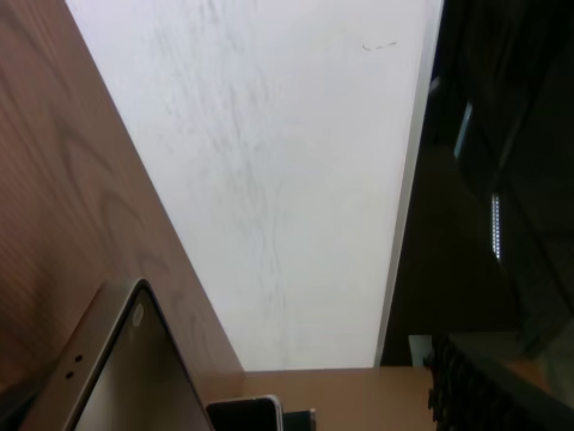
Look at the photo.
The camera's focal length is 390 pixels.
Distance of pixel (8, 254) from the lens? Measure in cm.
It's about 29.7 cm away.
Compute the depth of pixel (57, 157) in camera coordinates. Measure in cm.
Around 35.6 cm.
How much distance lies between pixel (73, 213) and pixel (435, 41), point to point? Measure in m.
Approximately 0.399 m.
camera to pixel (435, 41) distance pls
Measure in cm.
That's 39.3 cm.
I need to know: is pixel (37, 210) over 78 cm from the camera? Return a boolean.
false
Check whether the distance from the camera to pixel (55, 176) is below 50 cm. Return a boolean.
true
